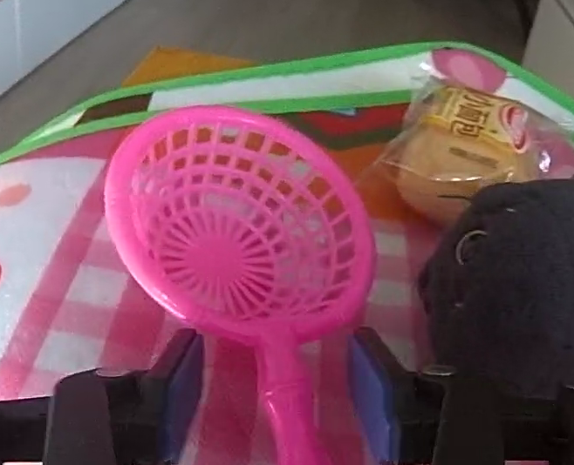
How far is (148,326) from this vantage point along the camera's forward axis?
0.610 feet

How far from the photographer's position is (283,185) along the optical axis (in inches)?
7.41

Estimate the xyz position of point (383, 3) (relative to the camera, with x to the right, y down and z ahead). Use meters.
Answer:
(0.324, -0.756, 2.064)

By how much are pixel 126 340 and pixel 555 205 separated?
0.401 feet

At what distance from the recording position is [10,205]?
0.733 ft

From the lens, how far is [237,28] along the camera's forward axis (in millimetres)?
1737

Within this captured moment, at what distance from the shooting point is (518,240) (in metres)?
0.156

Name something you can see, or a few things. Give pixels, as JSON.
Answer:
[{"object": "pink strainer", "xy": [244, 238]}]

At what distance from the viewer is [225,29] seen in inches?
67.97

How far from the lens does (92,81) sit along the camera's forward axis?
54.34 inches

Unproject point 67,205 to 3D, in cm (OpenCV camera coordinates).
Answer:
(-7.8, -0.9, 22.3)

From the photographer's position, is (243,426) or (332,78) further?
(332,78)

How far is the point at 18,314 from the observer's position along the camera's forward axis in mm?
182

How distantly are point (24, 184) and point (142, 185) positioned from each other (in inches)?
3.37

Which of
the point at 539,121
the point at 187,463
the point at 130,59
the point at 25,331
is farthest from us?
the point at 130,59

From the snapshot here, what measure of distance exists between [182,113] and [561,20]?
1071mm

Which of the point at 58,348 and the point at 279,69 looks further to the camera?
the point at 279,69

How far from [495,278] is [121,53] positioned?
4.941 ft
